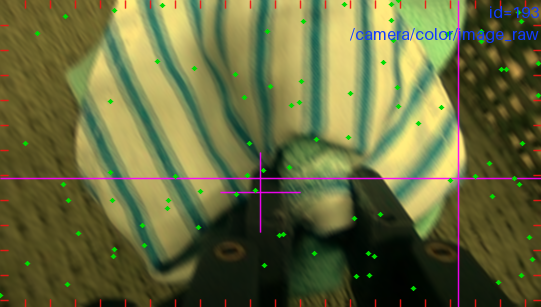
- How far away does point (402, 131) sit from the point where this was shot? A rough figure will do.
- approx. 10 cm
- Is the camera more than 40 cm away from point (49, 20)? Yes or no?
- no
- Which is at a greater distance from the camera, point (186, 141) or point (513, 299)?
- point (513, 299)
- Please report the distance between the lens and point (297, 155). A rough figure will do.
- approx. 9 cm
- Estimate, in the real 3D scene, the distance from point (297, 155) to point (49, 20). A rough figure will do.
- approx. 18 cm
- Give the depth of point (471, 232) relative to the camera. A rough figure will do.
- approx. 18 cm
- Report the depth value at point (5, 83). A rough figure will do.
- approx. 19 cm
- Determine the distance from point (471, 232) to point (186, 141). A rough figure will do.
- approx. 15 cm
